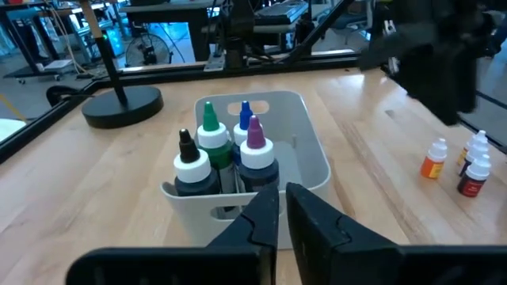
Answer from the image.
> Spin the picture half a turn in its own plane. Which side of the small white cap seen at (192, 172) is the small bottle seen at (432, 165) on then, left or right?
left
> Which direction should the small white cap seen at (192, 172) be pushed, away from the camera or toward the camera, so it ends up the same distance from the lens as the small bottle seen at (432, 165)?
away from the camera
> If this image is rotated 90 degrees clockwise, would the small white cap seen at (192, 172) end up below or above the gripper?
above
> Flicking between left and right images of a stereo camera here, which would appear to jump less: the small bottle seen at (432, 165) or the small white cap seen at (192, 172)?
the small bottle
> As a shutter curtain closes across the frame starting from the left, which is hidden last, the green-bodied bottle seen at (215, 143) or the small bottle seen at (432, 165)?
the small bottle
